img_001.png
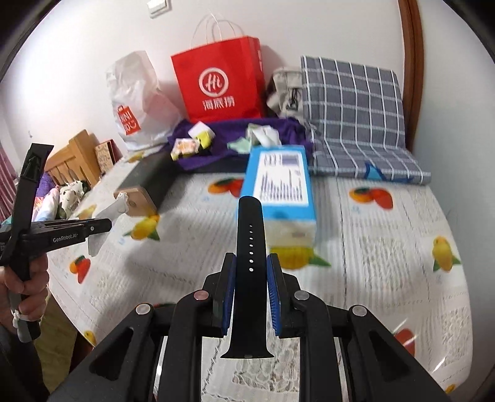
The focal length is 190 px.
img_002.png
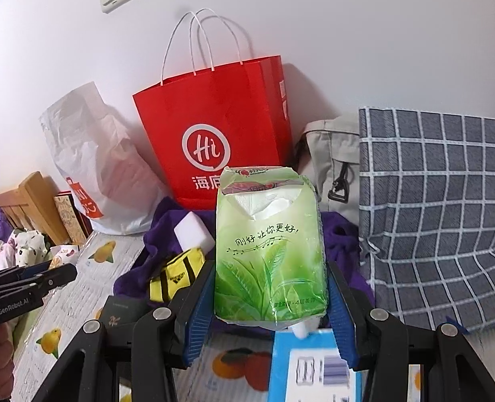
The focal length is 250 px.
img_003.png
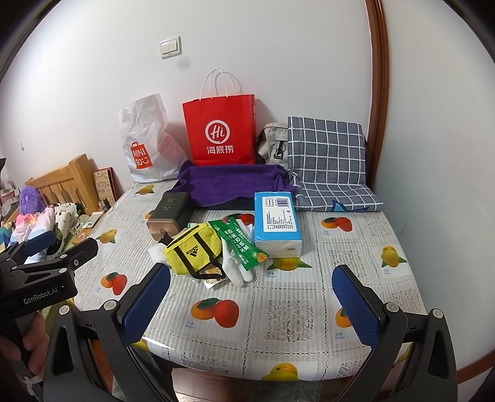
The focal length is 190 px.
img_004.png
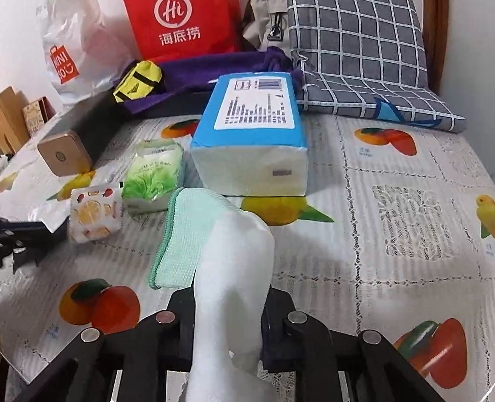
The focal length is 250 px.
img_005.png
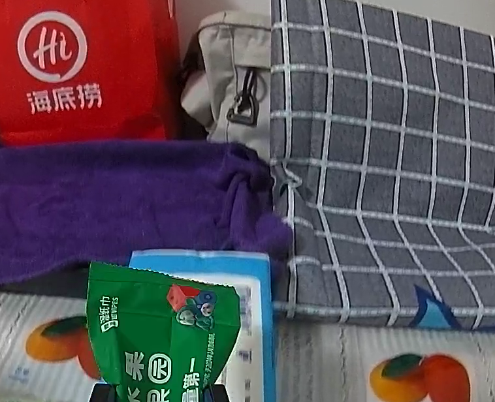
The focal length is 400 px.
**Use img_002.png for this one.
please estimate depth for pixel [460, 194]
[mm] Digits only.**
249

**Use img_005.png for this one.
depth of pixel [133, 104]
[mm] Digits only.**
428

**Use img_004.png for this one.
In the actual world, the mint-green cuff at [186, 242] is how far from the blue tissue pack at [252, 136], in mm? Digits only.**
93

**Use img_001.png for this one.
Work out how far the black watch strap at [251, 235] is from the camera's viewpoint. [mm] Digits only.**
132

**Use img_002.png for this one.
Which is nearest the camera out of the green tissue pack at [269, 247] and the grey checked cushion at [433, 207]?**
green tissue pack

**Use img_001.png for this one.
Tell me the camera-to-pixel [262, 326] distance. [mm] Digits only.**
88

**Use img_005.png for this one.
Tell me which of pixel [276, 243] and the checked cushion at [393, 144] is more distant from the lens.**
checked cushion at [393, 144]

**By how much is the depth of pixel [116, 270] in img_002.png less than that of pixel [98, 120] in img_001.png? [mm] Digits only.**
237

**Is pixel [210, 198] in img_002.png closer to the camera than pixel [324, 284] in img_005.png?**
Nope

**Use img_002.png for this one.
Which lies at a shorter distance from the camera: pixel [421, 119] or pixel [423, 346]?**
pixel [423, 346]

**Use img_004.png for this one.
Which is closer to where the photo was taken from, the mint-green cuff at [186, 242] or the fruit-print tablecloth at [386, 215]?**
mint-green cuff

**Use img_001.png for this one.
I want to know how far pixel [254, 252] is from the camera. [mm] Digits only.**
120

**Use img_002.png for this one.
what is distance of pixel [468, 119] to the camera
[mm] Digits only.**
230

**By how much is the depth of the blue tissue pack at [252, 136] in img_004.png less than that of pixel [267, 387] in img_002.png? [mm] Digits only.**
44

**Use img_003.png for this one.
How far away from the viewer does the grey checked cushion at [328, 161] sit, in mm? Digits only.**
554

